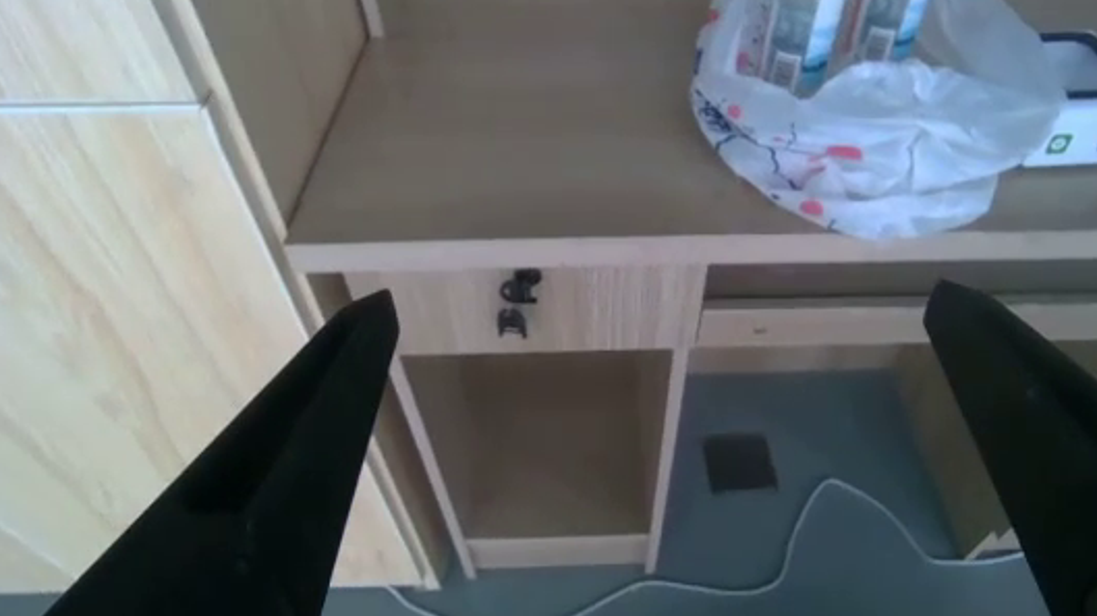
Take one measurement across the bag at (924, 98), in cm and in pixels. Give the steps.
Actual size ≈ 26.9 cm
Edge pixels: (693, 98), (1064, 98)
Apparent size = 1064 − 693 = 371 px
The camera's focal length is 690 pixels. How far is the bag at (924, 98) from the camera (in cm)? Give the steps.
Depth = focal length × actual size ÷ apparent size = 690 × 26.9 ÷ 371 = 50.0 cm
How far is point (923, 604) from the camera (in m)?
1.013
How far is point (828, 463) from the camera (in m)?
1.142
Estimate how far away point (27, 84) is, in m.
0.402
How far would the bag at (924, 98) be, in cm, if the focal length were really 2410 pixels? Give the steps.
Depth = focal length × actual size ÷ apparent size = 2410 × 26.9 ÷ 371 = 174.7 cm
